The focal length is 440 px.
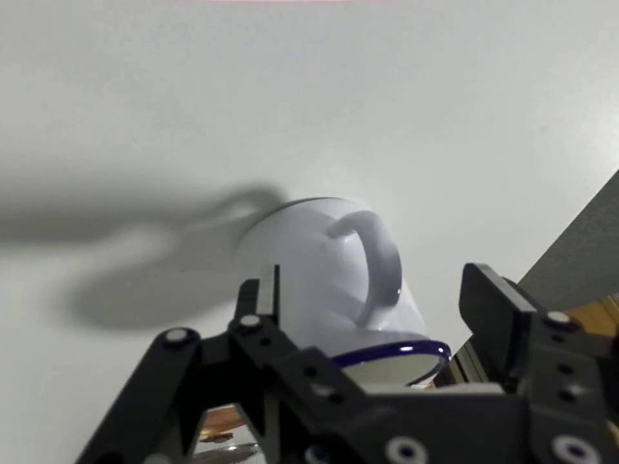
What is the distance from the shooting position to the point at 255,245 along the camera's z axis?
8.16 inches

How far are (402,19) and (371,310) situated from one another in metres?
0.103

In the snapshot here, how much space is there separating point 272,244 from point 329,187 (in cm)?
4.0

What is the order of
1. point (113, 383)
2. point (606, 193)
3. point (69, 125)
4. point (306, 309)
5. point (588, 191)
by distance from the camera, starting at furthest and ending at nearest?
point (606, 193)
point (113, 383)
point (588, 191)
point (306, 309)
point (69, 125)

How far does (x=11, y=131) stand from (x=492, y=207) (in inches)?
9.87

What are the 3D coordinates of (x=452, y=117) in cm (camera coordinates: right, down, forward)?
(6.2, -5.0, 19.6)

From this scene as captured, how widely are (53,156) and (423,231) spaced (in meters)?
0.207

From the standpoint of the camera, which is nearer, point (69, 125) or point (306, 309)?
point (69, 125)

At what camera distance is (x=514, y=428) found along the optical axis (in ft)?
0.268

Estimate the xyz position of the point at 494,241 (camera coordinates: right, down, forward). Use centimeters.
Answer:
(13.0, 0.7, 31.9)

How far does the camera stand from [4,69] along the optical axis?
122mm

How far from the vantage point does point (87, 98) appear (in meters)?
0.138

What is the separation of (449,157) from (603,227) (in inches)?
126.15

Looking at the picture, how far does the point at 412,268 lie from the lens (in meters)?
0.321

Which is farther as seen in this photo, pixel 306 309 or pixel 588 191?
pixel 588 191

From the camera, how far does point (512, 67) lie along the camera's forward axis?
0.595ft

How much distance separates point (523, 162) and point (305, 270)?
0.141m

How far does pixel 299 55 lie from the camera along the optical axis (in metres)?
0.148

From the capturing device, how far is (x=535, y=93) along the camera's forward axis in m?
0.198

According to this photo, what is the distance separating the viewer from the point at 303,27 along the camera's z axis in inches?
5.49

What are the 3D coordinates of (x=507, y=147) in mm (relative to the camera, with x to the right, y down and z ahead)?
(98, -42, 226)

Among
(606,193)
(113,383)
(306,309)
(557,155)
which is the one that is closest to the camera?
(306,309)

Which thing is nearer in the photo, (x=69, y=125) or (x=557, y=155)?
(x=69, y=125)
